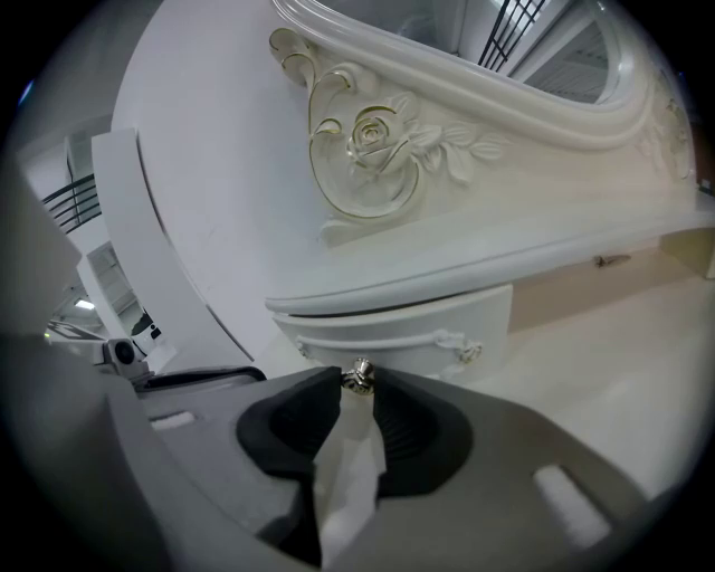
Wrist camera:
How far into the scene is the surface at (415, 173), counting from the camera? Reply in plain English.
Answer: Close to 0.147m.
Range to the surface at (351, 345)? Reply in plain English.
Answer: The camera is 0.108m from the surface at (351, 345).
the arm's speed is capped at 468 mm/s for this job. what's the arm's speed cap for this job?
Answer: 468 mm/s
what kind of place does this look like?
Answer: it looks like an indoor space with white walls and black railings.
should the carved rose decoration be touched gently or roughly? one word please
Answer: gently
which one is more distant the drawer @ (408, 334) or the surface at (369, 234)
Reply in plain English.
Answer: It's the surface at (369, 234).
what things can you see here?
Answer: a white vanity, drawer, mirror, gripper
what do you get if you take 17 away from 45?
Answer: taking 17 away from 45 leaves 28.
